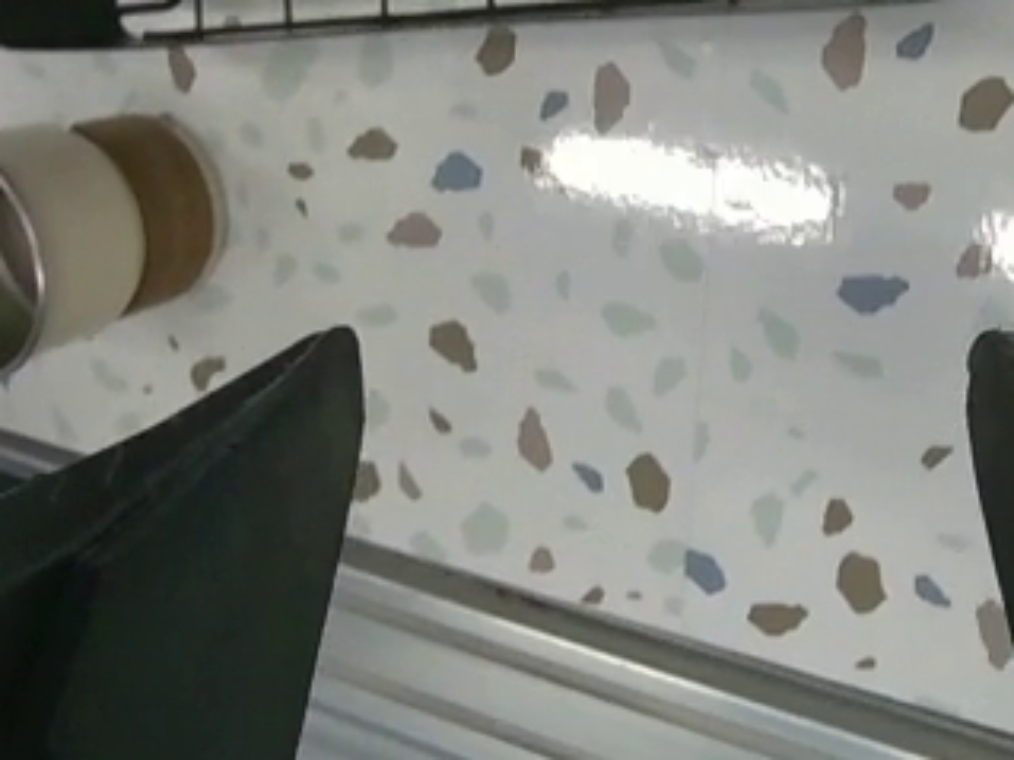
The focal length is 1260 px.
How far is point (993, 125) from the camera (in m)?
0.325
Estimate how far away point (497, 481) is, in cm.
41.1
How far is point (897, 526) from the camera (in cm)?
35.9
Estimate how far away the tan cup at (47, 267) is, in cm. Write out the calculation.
Actual size ≈ 6.6 cm
Opposite edges: (36, 128), (54, 344)
Apparent size = sqrt((54 - 36)^2 + (344 - 128)^2) = 217 px
Distance = focal length * actual size / apparent size = 1260 * 6.6 / 217 = 38.3 cm
